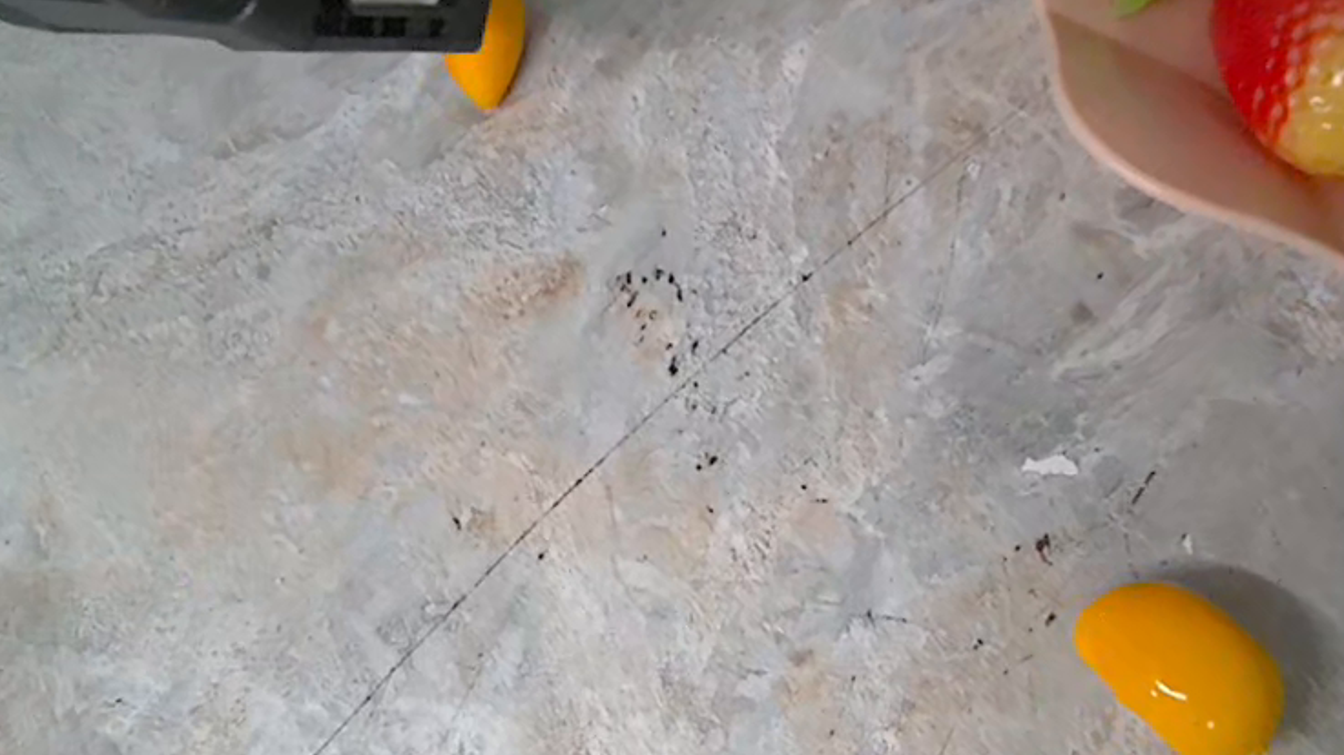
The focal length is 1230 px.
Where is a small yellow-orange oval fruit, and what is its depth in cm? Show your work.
Position in the image: (1168, 650)
Endpoints: (1140, 717), (1230, 619)
Apparent span = √((1230 − 1140)² + (717 − 619)²) = 133 px
Actual span ≈ 2.3 cm
Depth = focal length × actual span / apparent span = 1230 × 2.3 / 133 = 21.3 cm
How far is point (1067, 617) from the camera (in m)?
0.256
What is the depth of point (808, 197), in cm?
30.2
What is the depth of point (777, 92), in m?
0.313
